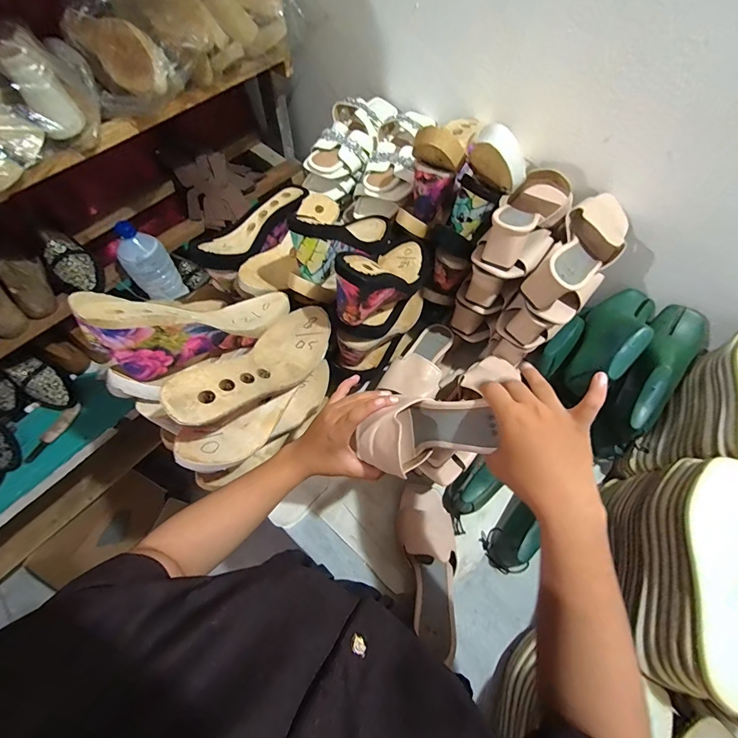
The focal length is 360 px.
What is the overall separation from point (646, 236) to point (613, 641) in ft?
1.892

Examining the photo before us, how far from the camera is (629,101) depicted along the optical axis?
48.7cm

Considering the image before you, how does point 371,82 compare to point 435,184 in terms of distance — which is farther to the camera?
point 371,82

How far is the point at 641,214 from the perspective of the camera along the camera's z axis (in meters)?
0.561

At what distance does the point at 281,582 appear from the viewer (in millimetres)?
291

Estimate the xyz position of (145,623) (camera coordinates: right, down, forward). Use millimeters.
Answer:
(-126, 144, 205)

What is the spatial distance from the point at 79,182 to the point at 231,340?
62.2 centimetres

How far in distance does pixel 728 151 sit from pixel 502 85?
32.8cm

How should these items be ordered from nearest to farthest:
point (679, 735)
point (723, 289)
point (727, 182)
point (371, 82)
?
point (679, 735), point (727, 182), point (723, 289), point (371, 82)

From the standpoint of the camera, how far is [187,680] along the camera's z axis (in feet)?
0.641

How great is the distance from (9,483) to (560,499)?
3.246 ft

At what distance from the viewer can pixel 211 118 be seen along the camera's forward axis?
0.924m

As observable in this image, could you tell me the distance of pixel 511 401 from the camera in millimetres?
334

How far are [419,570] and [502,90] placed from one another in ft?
2.505

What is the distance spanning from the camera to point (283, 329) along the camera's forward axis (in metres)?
0.491

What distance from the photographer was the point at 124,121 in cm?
59.9

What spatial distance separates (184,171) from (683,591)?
3.766 ft

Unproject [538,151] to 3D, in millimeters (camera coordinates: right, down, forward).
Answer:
(281, -362, 604)

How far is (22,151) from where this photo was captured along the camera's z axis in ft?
1.651

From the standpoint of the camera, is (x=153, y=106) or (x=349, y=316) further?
(x=153, y=106)

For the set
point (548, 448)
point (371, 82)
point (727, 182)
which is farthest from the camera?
point (371, 82)

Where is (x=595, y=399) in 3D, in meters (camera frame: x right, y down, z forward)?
(0.194, 0.026, 0.312)

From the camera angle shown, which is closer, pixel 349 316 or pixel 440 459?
pixel 349 316
